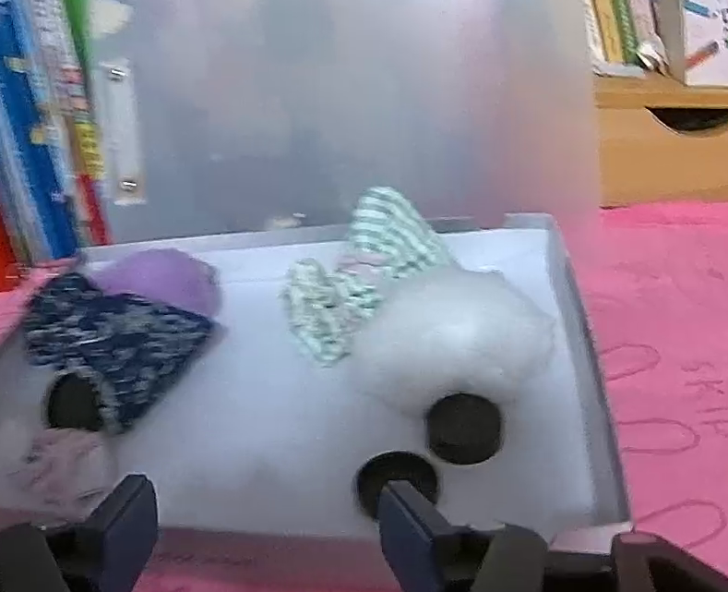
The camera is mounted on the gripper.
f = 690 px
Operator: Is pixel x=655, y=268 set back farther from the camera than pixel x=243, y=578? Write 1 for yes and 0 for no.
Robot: 1
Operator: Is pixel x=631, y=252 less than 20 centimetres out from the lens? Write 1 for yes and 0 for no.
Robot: 0
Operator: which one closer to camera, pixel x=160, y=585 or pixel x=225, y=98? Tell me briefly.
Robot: Looking at pixel x=160, y=585 and pixel x=225, y=98, the camera sits closer to pixel x=160, y=585.
